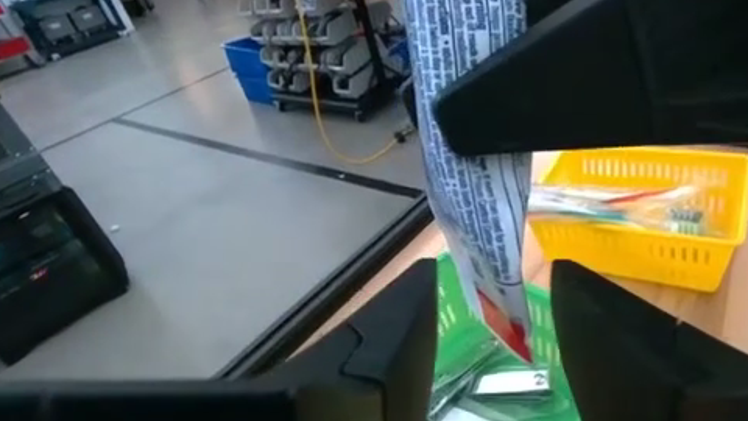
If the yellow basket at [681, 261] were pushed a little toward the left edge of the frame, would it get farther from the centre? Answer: no
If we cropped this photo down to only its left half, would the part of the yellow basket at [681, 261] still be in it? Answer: no
